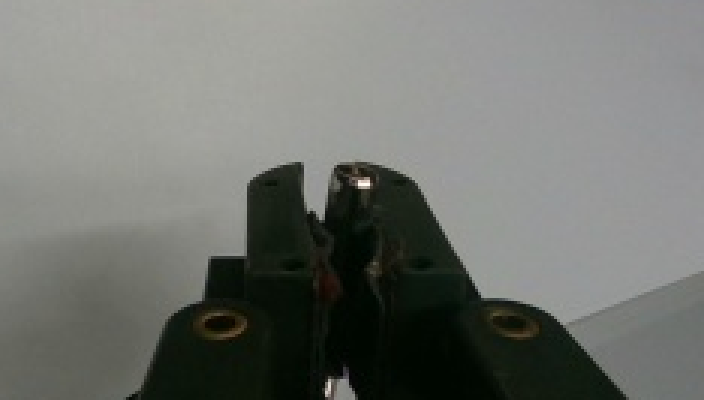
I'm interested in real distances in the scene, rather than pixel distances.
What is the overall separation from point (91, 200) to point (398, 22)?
5.50 inches

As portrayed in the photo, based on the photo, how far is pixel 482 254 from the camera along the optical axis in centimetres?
18.6

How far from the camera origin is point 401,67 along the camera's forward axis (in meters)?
0.219

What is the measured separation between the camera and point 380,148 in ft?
0.624

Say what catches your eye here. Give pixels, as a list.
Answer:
- corner pin [353, 181]

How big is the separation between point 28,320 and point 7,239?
0.69 inches

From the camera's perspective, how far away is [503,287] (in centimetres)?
18.2

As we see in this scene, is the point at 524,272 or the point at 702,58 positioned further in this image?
the point at 702,58

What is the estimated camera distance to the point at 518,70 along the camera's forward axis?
0.257 meters

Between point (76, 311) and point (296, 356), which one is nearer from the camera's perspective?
point (296, 356)

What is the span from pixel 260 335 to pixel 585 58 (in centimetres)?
25.9

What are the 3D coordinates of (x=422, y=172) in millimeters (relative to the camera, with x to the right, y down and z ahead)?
(20, -8, 193)

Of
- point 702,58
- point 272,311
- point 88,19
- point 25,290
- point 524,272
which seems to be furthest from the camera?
point 702,58

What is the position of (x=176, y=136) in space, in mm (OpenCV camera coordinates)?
(-43, -15, 154)

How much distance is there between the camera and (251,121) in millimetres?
171

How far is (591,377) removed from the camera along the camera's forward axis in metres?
0.066

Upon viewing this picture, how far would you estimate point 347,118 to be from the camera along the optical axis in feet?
0.626

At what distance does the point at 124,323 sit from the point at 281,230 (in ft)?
0.172
